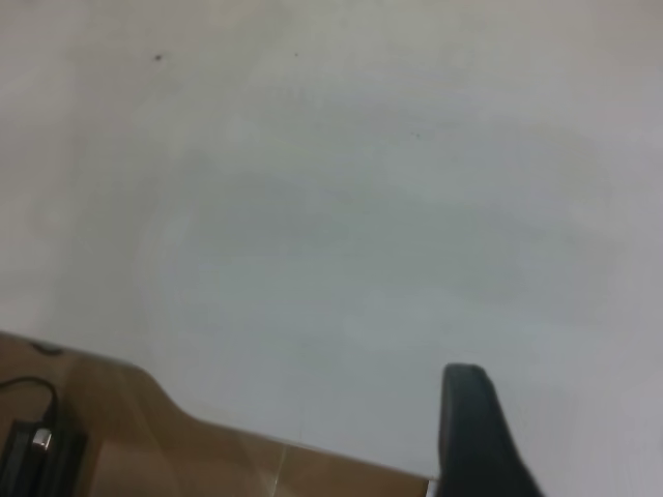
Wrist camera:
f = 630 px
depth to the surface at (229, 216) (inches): 18.4
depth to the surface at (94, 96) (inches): 20.1
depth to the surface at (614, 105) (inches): 19.3
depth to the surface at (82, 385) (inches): 50.2
